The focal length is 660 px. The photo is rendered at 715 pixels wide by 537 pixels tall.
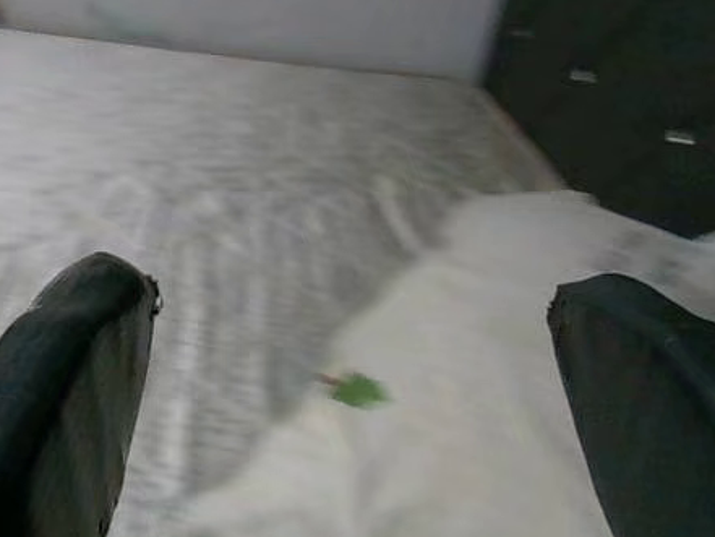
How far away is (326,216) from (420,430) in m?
0.527

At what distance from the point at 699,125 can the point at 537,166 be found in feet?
1.157

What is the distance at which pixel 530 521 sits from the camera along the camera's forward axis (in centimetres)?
37.1

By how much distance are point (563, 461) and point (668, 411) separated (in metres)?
0.344

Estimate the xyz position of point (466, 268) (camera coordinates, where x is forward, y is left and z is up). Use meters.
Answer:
(0.562, -0.089, 0.000)

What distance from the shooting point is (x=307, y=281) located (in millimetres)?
772

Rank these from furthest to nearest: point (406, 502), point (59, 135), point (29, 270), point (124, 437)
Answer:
point (59, 135) > point (29, 270) > point (406, 502) > point (124, 437)

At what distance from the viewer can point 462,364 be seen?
1.488ft

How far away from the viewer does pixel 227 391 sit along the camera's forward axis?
0.604 metres

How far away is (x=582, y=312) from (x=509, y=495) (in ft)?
1.019

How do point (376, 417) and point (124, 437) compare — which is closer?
point (124, 437)

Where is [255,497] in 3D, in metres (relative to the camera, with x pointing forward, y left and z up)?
(0.414, 0.065, -0.144)

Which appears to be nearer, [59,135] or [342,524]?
[342,524]

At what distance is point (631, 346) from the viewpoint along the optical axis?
0.085 metres

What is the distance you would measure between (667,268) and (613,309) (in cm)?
57.7

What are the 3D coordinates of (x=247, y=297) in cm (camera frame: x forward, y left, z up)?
(72.4, 12.3, -3.3)

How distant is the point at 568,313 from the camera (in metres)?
0.106

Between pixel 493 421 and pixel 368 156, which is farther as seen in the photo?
pixel 368 156

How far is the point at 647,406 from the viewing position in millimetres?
82

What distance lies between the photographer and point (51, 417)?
61 mm

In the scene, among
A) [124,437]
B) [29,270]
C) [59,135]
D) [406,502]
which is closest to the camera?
[124,437]

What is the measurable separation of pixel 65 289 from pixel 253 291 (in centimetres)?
66.3

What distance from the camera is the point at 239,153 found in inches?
39.90
